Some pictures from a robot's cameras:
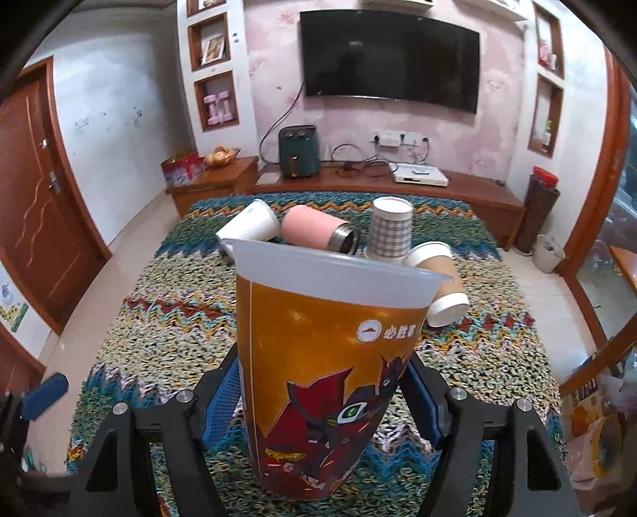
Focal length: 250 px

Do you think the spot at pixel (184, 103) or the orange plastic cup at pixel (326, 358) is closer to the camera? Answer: the orange plastic cup at pixel (326, 358)
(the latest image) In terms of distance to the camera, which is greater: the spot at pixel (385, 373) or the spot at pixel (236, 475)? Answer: the spot at pixel (236, 475)
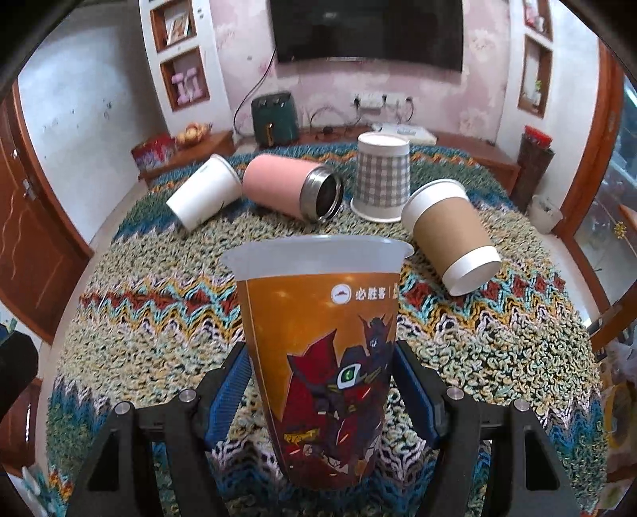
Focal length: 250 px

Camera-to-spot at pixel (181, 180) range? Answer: 0.389 m
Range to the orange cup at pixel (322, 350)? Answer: 0.079 m
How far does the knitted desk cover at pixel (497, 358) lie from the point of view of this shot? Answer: 0.155 m
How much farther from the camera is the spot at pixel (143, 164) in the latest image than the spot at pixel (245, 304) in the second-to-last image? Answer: 0.870 m
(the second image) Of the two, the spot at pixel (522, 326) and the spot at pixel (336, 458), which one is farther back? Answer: the spot at pixel (522, 326)
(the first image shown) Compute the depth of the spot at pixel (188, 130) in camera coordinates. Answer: 2.323 m
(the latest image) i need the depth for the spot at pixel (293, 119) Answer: 1.062 m
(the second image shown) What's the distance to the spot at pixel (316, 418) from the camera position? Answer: 0.082 m
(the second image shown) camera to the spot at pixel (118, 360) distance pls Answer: 0.176 m
